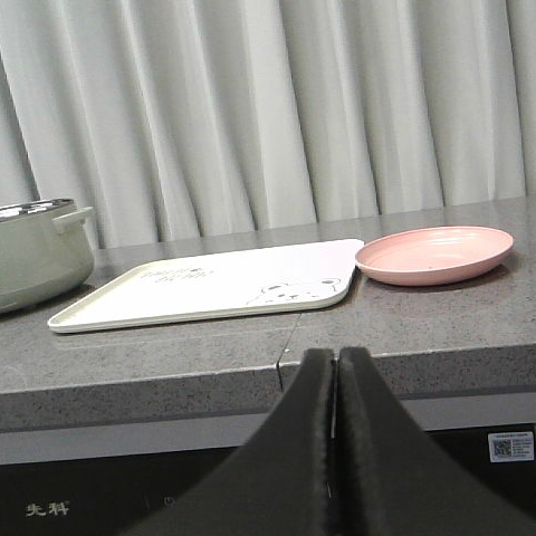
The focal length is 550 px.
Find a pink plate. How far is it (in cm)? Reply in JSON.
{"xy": [438, 256], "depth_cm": 72.2}
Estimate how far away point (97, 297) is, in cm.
77.0
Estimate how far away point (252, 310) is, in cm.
62.7
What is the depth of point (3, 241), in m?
0.743
